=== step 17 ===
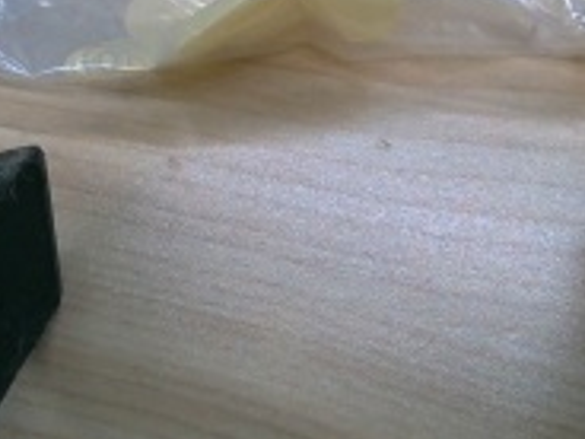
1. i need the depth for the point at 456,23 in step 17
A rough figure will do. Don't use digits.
Eleven centimetres.
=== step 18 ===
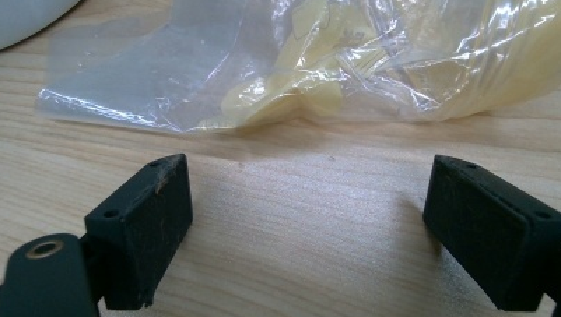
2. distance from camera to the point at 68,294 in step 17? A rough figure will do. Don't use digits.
Ten centimetres.
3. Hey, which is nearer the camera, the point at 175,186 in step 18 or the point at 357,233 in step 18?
The point at 175,186 in step 18.
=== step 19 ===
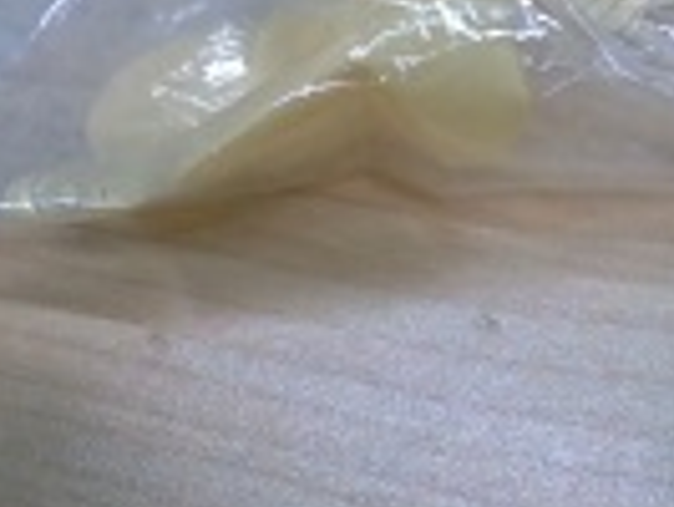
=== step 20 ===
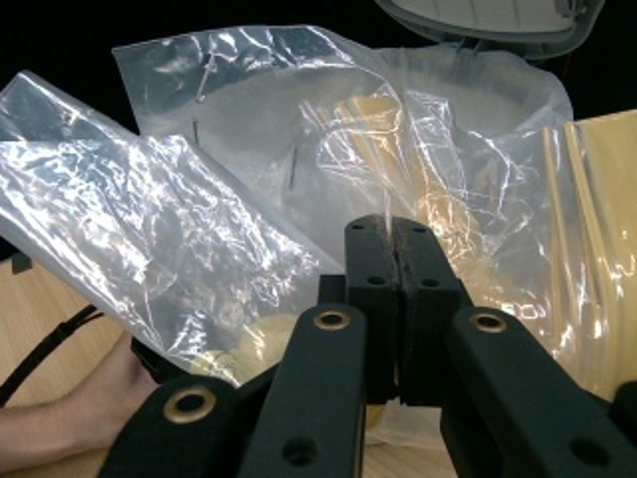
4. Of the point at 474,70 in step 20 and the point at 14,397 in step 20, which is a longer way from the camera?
The point at 14,397 in step 20.
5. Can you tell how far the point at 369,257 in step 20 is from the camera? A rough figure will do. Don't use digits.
Nine centimetres.
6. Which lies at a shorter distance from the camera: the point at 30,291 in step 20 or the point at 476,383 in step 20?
The point at 476,383 in step 20.
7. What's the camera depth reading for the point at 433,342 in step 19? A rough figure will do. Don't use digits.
Eleven centimetres.
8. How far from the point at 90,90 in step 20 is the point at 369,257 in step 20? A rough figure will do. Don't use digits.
One hundred twenty-nine centimetres.
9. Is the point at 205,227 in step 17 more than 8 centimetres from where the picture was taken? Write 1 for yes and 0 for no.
1
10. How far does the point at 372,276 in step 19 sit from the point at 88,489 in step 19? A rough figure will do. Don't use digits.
Four centimetres.
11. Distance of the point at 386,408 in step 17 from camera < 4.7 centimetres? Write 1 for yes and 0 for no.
0
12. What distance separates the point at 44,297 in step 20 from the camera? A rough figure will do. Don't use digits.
Fifty-two centimetres.
